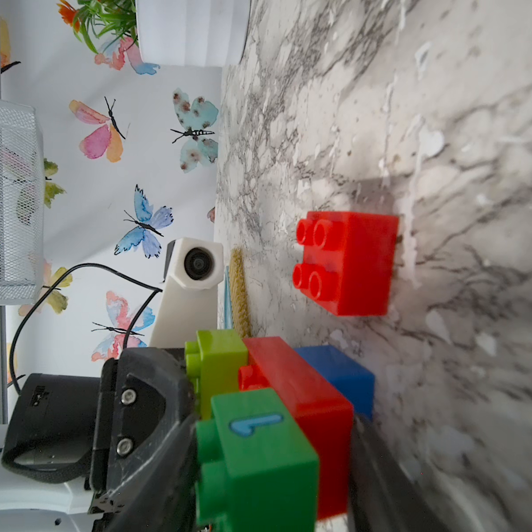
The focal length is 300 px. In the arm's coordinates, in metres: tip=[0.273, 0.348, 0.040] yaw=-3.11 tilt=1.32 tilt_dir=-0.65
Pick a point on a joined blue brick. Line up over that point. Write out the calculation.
Joined blue brick: at (347, 375)
Where the gripper would land: (370, 423)
Offset right in the picture ~ 0.001 m
Offset up in the picture ~ 0.016 m
Picture right, in the arm's axes = (cos(yaw), sin(yaw)) = (cos(-3.11), sin(-3.11)) = (-1.000, -0.032)
Picture up, in the arm's axes = (-sin(yaw), cos(yaw)) = (0.032, -1.000)
Move = offset right * picture right + offset up * picture up = 0.001 * (-1.000, -0.032) + 0.016 * (0.032, -1.000) = (0.000, -0.016) m
Target = tip + move = (0.273, 0.348) + (0.000, -0.016) = (0.273, 0.332) m
Length of the move = sqrt(0.000**2 + (-0.016)**2) = 0.016 m
Already lined up (within 0.02 m)? 0.016 < 0.02, so yes
